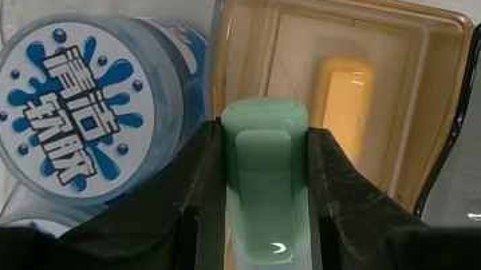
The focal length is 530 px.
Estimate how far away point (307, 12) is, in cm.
23.0
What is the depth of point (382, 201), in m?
0.091
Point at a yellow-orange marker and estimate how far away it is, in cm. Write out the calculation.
Position in the image: (346, 79)
Endpoints: (314, 102), (368, 113)
Span in the image = √((368 − 314)² + (113 − 102)²) = 55 px
Real span ≈ 2.4 cm
Distance = focal length × real span / span in the image = 530 × 2.4 / 55 = 23.1 cm
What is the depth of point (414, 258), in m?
0.040
